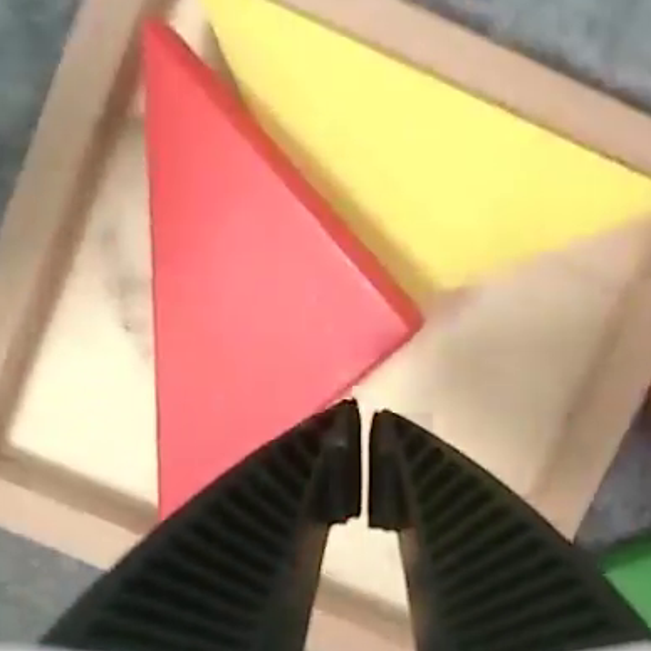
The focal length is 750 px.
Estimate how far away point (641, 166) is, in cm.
13.7
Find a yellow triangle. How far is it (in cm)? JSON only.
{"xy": [423, 156], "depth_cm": 13.7}
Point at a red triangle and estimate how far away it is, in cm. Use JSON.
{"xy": [247, 306], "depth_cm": 13.5}
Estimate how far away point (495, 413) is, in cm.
15.0
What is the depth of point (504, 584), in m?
0.090
